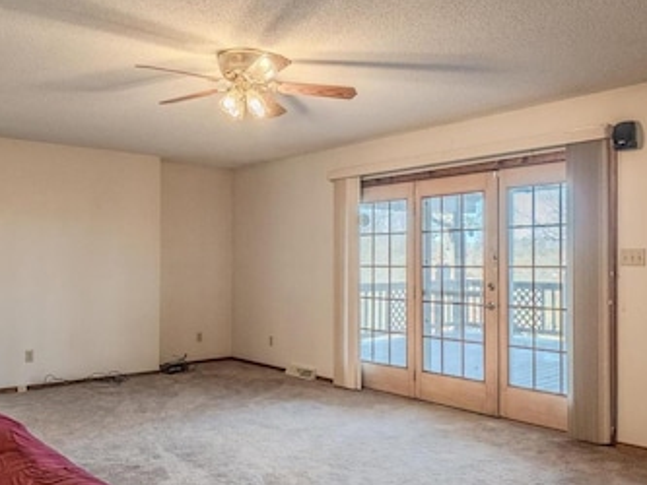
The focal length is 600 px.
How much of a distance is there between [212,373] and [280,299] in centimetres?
108

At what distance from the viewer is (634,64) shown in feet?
11.2

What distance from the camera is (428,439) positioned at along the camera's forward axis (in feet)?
13.1

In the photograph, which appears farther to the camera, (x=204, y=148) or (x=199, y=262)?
(x=199, y=262)

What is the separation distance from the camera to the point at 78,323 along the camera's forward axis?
6.05 meters

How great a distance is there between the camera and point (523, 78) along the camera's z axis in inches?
145

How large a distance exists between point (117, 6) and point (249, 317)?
4801 millimetres

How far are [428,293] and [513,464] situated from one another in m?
1.92

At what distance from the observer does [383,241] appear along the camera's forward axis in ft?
18.3

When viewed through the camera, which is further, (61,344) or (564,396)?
(61,344)

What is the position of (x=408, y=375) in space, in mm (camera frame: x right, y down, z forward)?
(770, 1192, 5278)

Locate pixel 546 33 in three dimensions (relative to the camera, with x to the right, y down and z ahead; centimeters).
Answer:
(112, -104, 298)

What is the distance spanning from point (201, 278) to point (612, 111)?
4874 millimetres

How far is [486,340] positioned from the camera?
15.3ft

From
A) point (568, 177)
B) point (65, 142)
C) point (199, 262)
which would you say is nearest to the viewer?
point (568, 177)

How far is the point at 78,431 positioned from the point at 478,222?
337 centimetres

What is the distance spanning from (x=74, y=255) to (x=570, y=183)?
464cm

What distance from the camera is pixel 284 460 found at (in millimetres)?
3604

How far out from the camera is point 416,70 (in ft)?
11.7

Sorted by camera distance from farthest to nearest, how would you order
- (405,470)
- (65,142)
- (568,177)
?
(65,142)
(568,177)
(405,470)

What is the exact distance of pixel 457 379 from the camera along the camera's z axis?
4877 mm

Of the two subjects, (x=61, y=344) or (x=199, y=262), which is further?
(x=199, y=262)

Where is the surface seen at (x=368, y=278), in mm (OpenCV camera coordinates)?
(436, 350, 5714)
